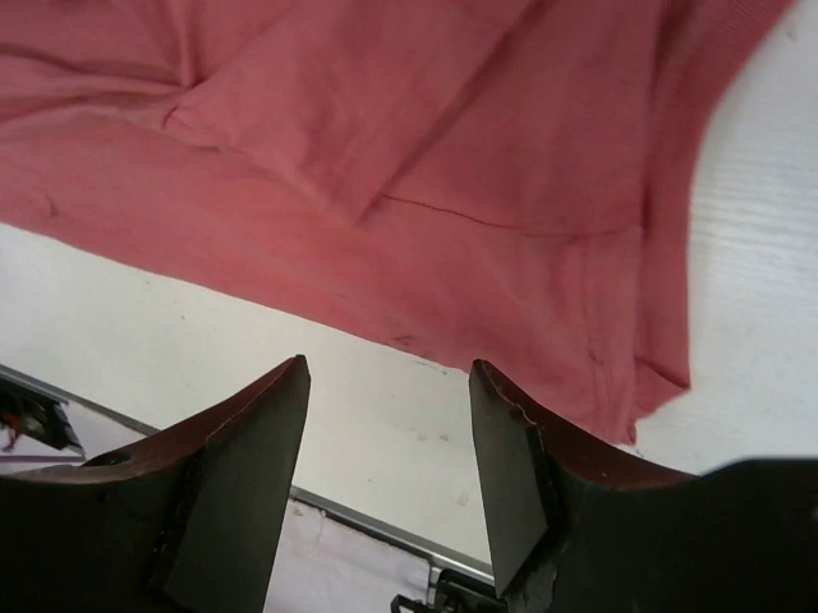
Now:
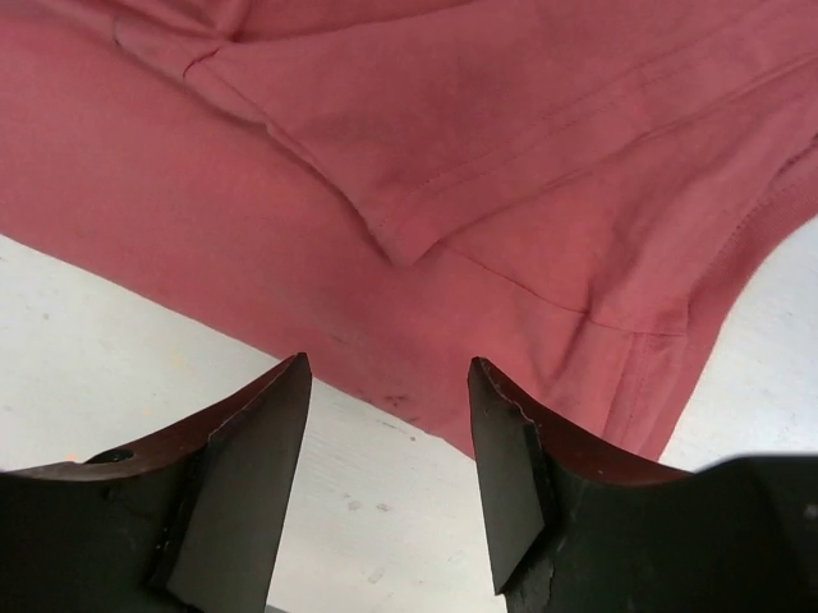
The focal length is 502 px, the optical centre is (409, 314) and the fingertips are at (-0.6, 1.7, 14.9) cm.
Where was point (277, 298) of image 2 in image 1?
[290, 273]
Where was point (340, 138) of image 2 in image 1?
[268, 138]
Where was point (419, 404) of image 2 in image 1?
[424, 341]
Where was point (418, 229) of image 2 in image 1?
[354, 191]
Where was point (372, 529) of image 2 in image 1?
[443, 457]
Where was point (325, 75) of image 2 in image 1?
[239, 94]
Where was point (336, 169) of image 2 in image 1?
[272, 163]
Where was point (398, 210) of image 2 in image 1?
[329, 181]
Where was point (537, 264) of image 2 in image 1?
[469, 192]
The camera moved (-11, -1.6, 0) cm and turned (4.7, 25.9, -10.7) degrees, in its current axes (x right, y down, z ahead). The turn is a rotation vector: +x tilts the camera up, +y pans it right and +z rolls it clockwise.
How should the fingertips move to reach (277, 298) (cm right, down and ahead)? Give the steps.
In image 1: (290, 273)
Lens distortion: small
With the camera's turn undone = (290, 273) rotated by (-4.7, -25.9, 10.7) degrees = (12, 258)
Parallax in x = 12 − 277 = -265 px
Pixels from centre = 12 − 409 = -397 px
Depth = (focal length × move right − pixels from centre × move ahead) ÷ parallax = (502 × (-11) − (-397) × 0) ÷ (-265) = (-5522 − 0) ÷ (-265) = -5522 ÷ (-265) = 20.8 cm
Right of the camera = (x − centre x) × depth ÷ focal length = (277 − 409) × 20.8 ÷ 502 = -5.5 cm
Down from the camera = (y − centre y) × depth ÷ focal length = (298 − 314) × 20.8 ÷ 502 = -0.7 cm
From the fingertips = (right, down, depth) − fingertips = (-5.5, -0.7, 20.8) − (-0.6, 1.7, 14.9) = (-4.9, -2.4, 5.9) cm
If I closed now, would that point be between the fingertips? no
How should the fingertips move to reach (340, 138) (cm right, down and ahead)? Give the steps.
In image 1: (268, 138)
Lens distortion: small
With the camera's turn undone = (268, 138) rotated by (-4.7, -25.9, 10.7) degrees = (21, 92)
Parallax in x = 21 − 340 = -319 px
Pixels from centre = 21 − 409 = -388 px
Depth = (focal length × move right − pixels from centre × move ahead) ÷ parallax = (502 × (-11) − (-388) × 0) ÷ (-319) = (-5522 − 0) ÷ (-319) = -5522 ÷ (-319) = 17.3 cm
Right of the camera = (x − centre x) × depth ÷ focal length = (340 − 409) × 17.3 ÷ 502 = -2.4 cm
Down from the camera = (y − centre y) × depth ÷ focal length = (138 − 314) × 17.3 ÷ 502 = -6.1 cm
From the fingertips = (right, down, depth) − fingertips = (-2.4, -6.1, 17.3) − (-0.6, 1.7, 14.9) = (-1.8, -7.8, 2.4) cm
If I closed now, would that point be between the fingertips? no
